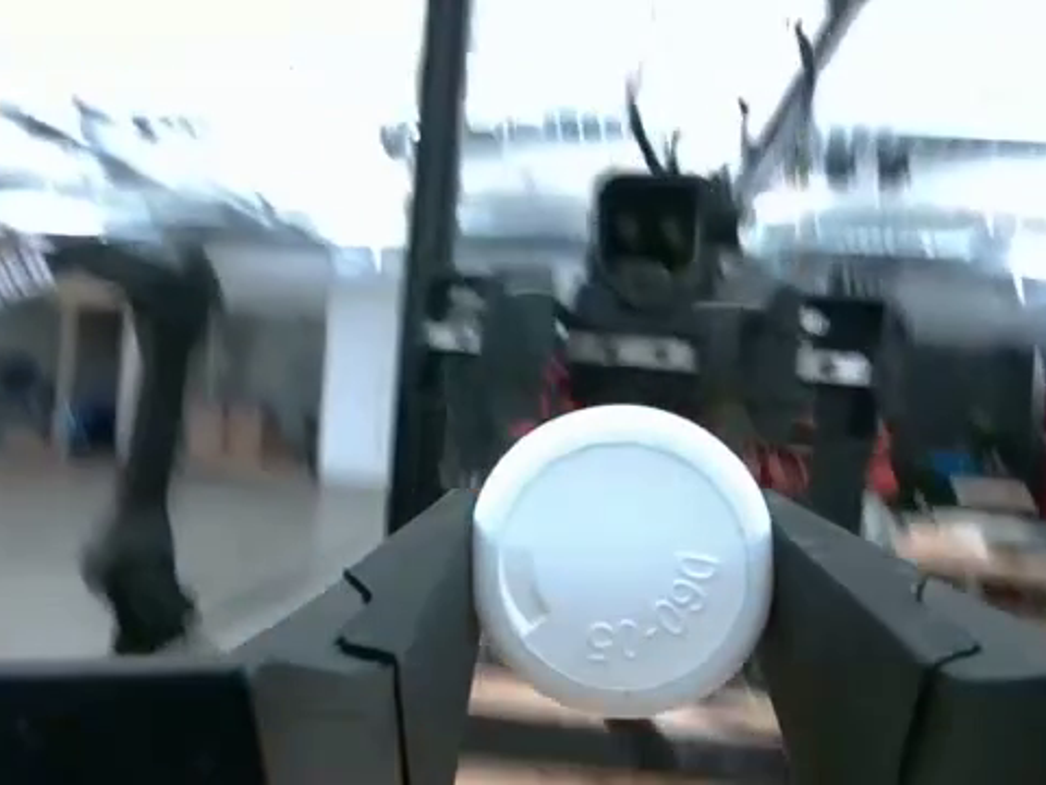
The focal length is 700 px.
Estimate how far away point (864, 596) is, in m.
0.07
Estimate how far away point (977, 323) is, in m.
3.97
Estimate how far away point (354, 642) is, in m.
0.06
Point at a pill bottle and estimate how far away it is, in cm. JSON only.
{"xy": [624, 559], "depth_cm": 9.0}
